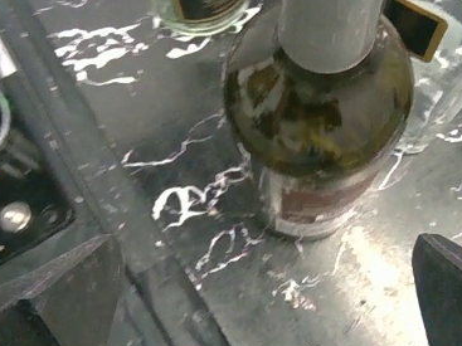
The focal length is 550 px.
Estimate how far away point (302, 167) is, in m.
0.196
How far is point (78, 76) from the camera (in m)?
0.408
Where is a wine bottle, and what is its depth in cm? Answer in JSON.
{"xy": [319, 81], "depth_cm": 16.9}
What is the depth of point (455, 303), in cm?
11.4
